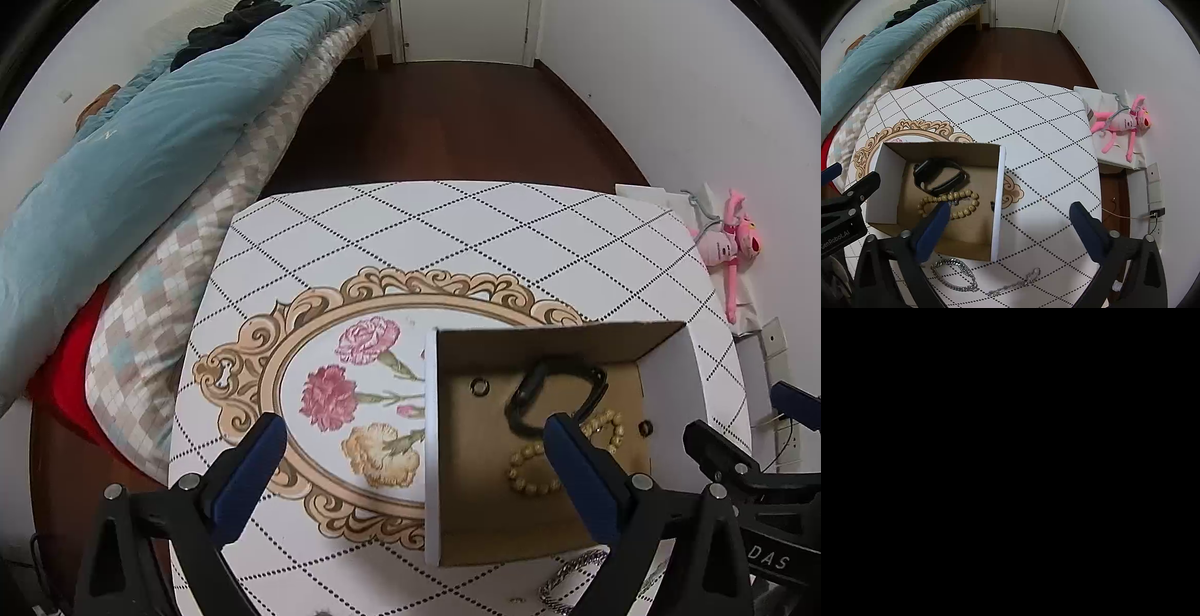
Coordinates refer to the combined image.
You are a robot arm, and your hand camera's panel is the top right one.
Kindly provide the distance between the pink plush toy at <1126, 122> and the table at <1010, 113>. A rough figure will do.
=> 59 centimetres.
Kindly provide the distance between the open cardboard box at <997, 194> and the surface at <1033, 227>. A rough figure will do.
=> 10 centimetres.
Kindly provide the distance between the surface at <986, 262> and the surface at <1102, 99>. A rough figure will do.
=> 84 centimetres.
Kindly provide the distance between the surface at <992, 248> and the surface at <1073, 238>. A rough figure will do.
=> 14 centimetres.
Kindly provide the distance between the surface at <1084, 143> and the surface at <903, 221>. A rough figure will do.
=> 35 centimetres.
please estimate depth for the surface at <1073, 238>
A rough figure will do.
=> 19 centimetres.
